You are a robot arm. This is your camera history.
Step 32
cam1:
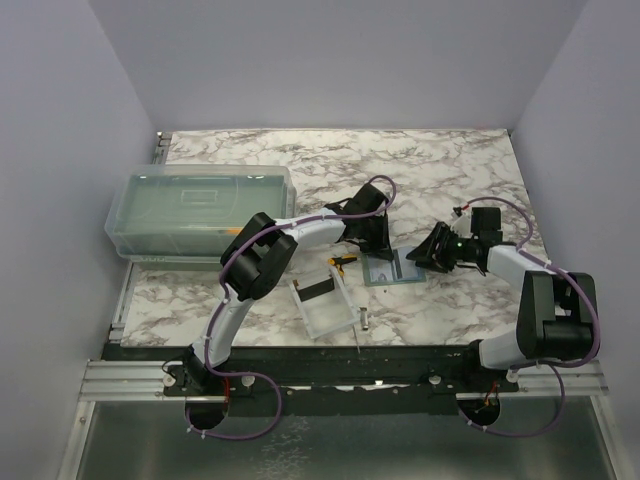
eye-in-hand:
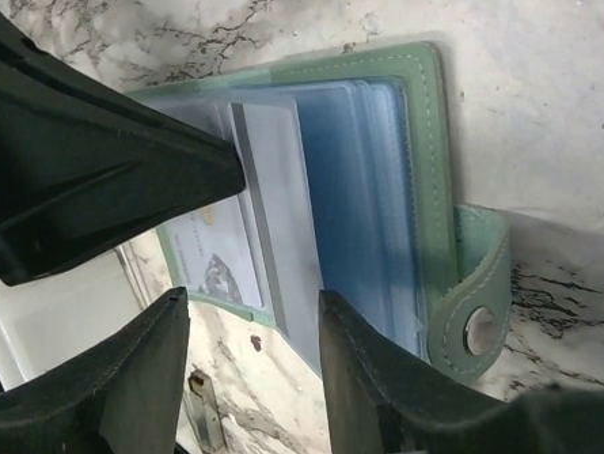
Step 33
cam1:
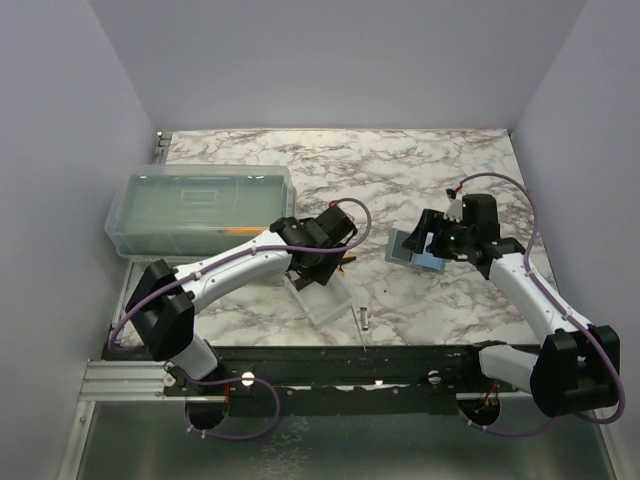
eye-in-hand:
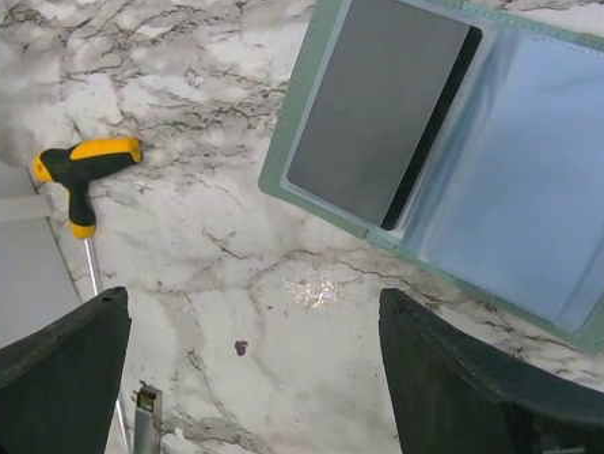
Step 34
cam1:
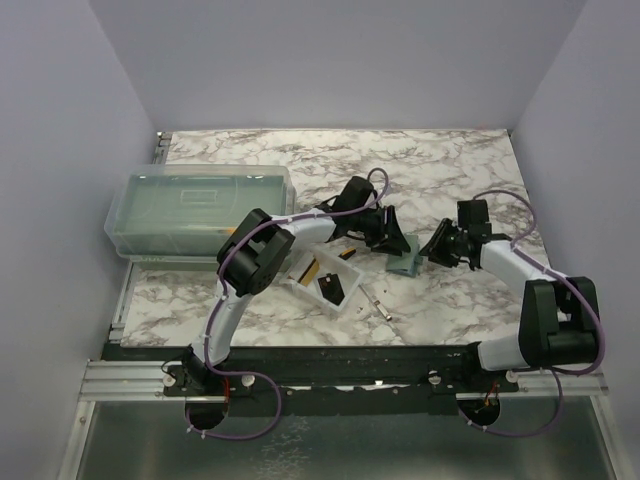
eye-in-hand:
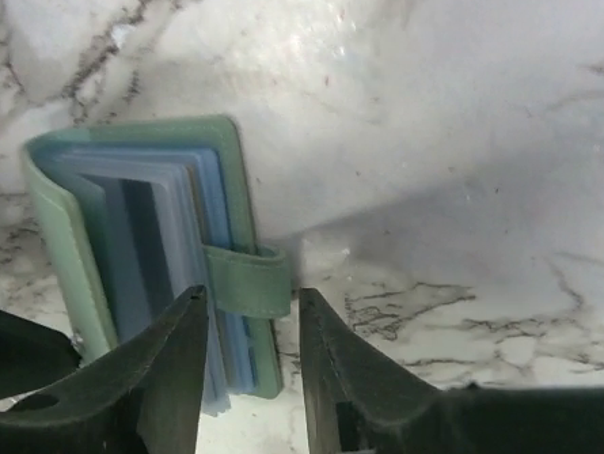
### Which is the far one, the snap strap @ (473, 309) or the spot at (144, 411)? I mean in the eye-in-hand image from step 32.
The snap strap @ (473, 309) is the farther one.

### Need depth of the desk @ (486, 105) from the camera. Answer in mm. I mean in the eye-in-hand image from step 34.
Roughly 131 mm.

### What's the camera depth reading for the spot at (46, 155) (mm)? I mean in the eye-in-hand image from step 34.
Its depth is about 171 mm.

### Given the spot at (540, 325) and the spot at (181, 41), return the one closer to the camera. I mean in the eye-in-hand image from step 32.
It's the spot at (540, 325).

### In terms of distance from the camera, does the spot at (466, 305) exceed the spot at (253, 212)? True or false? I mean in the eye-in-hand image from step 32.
false

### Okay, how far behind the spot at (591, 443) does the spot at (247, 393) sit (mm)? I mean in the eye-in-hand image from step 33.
It's 234 mm farther away.

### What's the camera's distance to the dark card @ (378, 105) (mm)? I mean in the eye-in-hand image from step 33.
It's 221 mm away.

